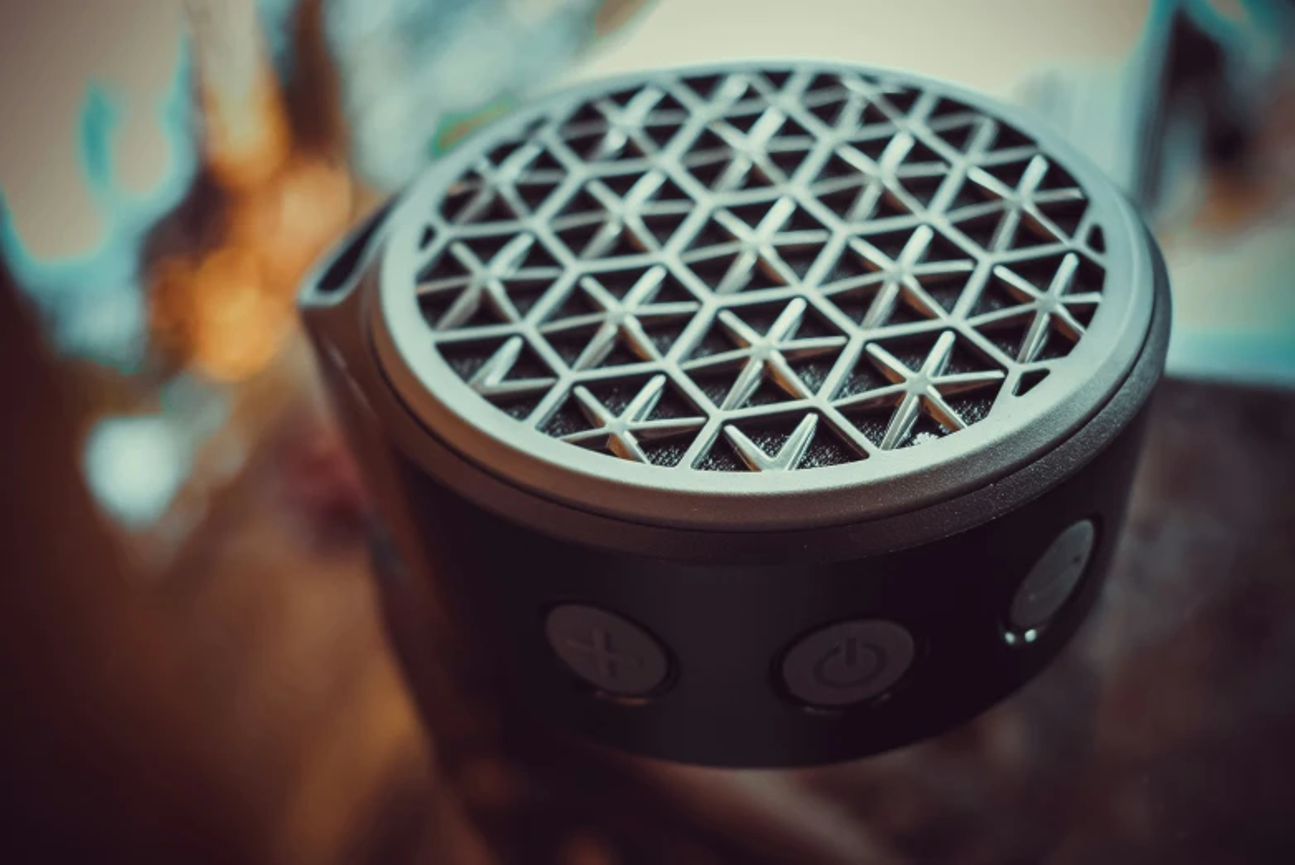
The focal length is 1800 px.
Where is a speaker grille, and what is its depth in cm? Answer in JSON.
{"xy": [759, 272], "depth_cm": 20.2}
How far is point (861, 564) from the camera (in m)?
0.171
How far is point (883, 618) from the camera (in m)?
0.177
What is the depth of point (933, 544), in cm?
17.2
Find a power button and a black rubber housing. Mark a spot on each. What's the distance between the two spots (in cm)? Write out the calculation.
Power button: at (848, 662), depth ≈ 18.1 cm
Black rubber housing: at (744, 600), depth ≈ 17.4 cm
Offset across the image ≈ 1.3 cm
Depth offset = 18.1 - 17.4 = 0.7 cm
Distance = √(offset across the image² + depth offset²) = √(1.3² + 0.7²) = 1.5 cm
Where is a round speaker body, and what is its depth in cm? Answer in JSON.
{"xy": [752, 401], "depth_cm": 18.7}
